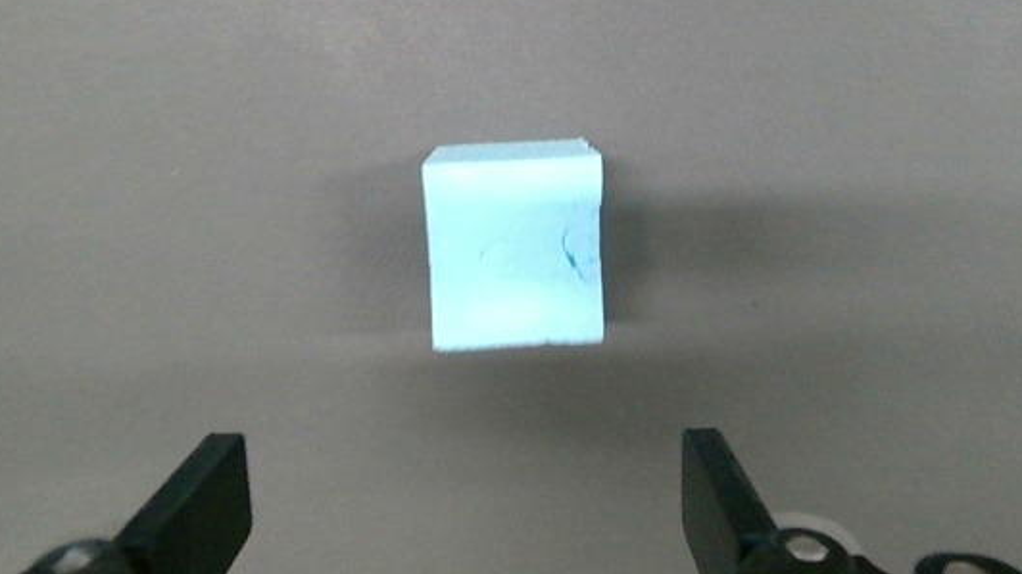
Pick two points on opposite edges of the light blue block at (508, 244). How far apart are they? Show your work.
Actual span ≈ 5.2 cm
Edge pixels: (428, 249), (597, 240)
Span in pixels = √((597 - 428)² + (249 - 240)²) = 169 px
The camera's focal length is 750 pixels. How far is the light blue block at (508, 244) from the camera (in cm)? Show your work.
Depth = focal length × actual span / span in pixels = 750 × 5.2 / 169 = 23.1 cm
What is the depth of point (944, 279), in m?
0.30
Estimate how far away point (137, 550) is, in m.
0.11
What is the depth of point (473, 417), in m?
0.31
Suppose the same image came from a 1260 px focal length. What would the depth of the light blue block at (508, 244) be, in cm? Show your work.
Depth = focal length × actual span / span in pixels = 1260 × 5.2 / 169 = 38.8 cm
